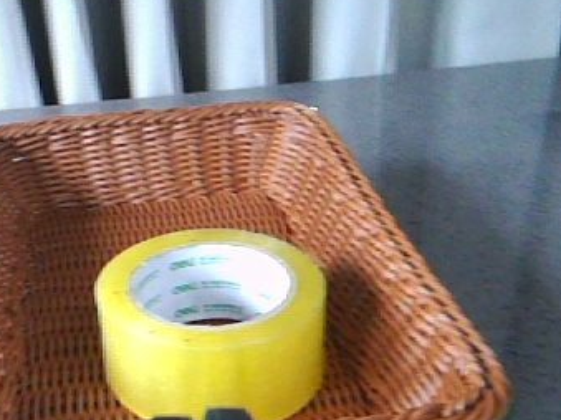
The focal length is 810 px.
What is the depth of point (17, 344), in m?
0.441
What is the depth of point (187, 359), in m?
0.354
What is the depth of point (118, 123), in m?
0.566
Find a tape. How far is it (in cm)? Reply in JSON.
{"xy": [209, 311], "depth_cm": 45.1}
